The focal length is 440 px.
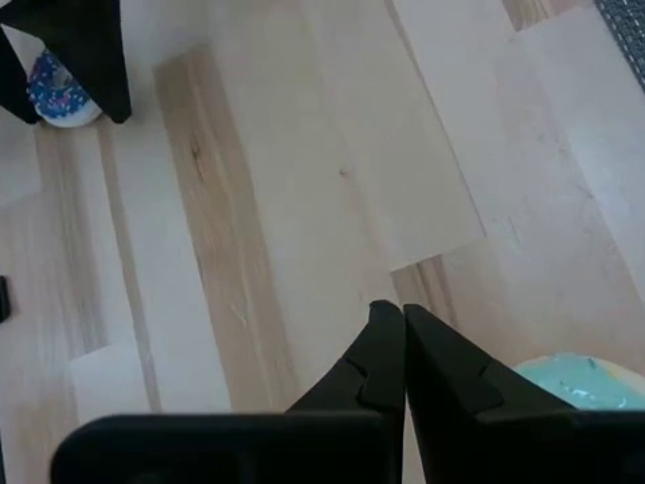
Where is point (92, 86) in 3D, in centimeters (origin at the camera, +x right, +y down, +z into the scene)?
(-11.2, -7.6, 22.3)

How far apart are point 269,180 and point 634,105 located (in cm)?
15.9

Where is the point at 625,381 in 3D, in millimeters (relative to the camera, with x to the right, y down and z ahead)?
(98, 45, 132)

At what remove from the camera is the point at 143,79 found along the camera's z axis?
0.826 feet

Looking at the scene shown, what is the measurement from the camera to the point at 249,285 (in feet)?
0.686

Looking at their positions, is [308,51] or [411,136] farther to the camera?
[308,51]

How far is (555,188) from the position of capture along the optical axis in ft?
0.548

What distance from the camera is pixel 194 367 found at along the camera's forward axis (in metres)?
0.213

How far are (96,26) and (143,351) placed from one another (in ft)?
0.495

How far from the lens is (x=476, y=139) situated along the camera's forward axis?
0.181 meters

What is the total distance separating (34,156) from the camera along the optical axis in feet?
0.890

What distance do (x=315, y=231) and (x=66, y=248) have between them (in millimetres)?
147

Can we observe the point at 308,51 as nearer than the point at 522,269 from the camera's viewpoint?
No

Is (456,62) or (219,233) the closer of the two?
(456,62)

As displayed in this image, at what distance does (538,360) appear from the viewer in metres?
0.153

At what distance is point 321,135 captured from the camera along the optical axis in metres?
0.207

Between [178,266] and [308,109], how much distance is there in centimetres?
10.1
